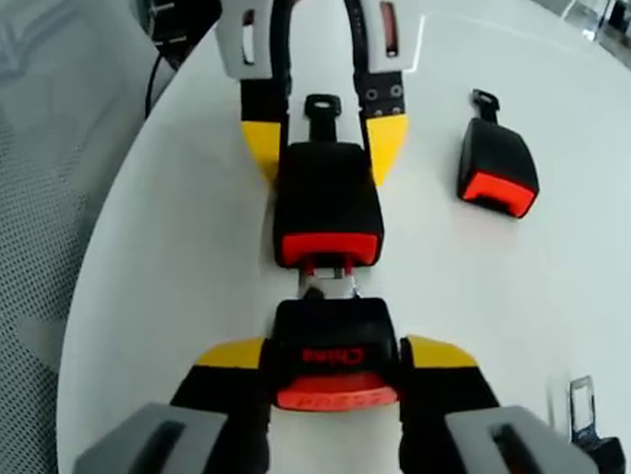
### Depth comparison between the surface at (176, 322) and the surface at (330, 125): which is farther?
The surface at (330, 125)

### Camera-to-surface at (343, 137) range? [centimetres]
20.7 cm

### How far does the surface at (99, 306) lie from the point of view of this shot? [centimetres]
13.8 cm

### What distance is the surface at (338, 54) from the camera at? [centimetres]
28.4 cm

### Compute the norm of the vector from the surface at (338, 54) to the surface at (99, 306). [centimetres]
31.0 cm

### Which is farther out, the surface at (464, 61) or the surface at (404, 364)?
The surface at (464, 61)

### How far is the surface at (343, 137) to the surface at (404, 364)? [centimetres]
16.0 cm

